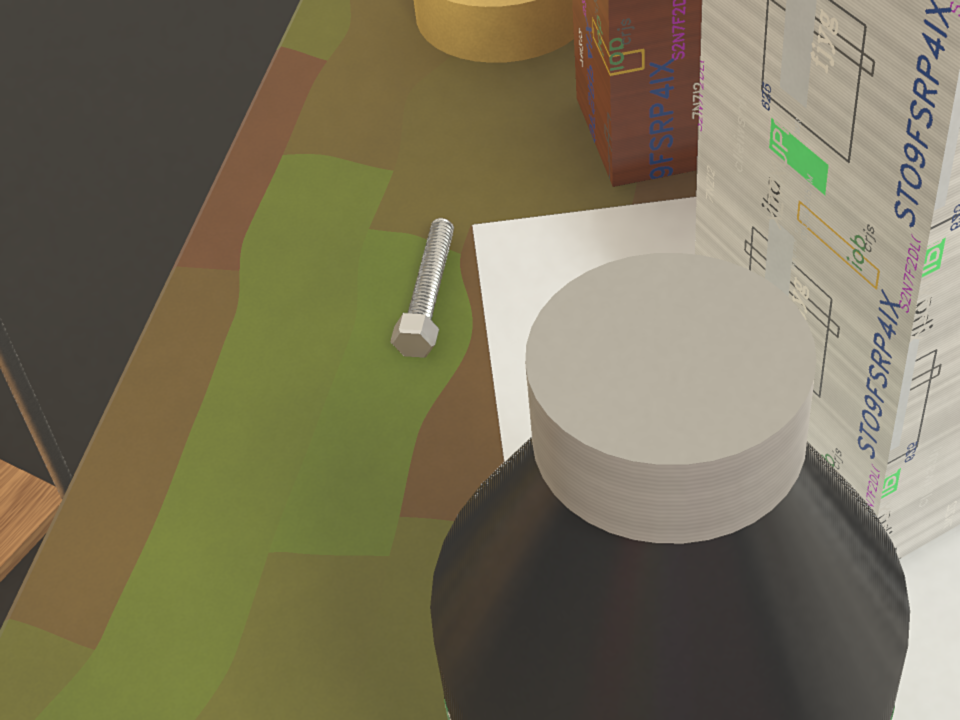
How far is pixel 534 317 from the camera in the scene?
36.4cm

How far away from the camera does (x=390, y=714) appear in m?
0.295

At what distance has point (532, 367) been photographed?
15.7 cm

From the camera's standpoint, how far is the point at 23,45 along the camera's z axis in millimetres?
2072

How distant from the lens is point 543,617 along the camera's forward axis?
0.169m

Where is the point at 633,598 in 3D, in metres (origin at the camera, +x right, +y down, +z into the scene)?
(0.016, 0.026, 0.163)

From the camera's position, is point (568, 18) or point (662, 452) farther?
point (568, 18)

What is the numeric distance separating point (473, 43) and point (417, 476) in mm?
152

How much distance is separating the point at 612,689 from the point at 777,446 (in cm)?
3.5

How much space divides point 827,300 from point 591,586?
12.5cm

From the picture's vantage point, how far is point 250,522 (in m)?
0.330

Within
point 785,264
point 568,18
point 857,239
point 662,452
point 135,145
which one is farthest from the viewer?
point 135,145

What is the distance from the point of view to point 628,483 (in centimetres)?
15.1

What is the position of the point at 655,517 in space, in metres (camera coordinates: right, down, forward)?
(0.018, 0.016, 0.154)

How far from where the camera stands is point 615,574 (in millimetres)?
163

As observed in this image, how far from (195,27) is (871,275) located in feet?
6.293

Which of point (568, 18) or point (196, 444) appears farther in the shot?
point (568, 18)
